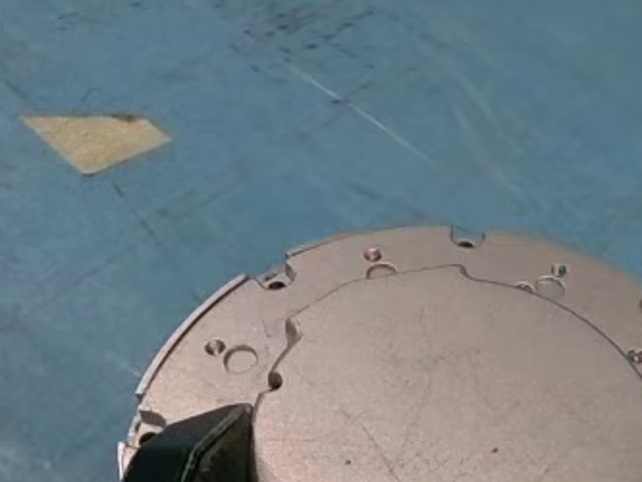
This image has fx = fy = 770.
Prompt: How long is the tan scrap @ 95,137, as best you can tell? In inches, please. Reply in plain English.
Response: I'd put the tan scrap @ 95,137 at 1.1 inches.

